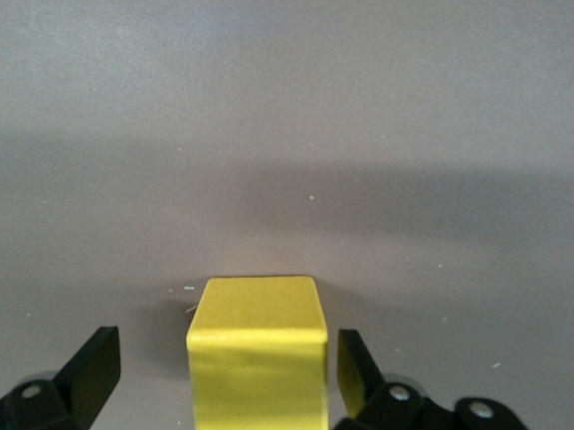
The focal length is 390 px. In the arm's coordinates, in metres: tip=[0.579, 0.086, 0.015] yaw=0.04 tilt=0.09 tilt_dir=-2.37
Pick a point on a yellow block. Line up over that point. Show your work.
Yellow block: pixel (256, 357)
Spot straight below the gripper: (232, 339)
Offset right in the image ≈ 0.011 m
Offset up in the image ≈ 0.009 m, after correcting for the viewing angle (in raw pixels, the point is below the landing spot)
Image right, in the arm's axes = (cos(yaw), sin(yaw)) = (cos(0.04), sin(0.04)) = (0.999, 0.040)
Image up, in the arm's axes = (-sin(yaw), cos(yaw)) = (-0.040, 0.999)
Move = offset right × image right + offset up × image up = 0.011 × (0.999, 0.040) + 0.009 × (-0.040, 0.999) = (0.011, 0.009) m
Target = tip + move = (0.579, 0.086) + (0.011, 0.009) = (0.590, 0.095) m
Length of the move = √(0.011² + 0.009²) = 0.014 m
Lined up before the move (within 0.02 m)? 0.014 < 0.02, so yes
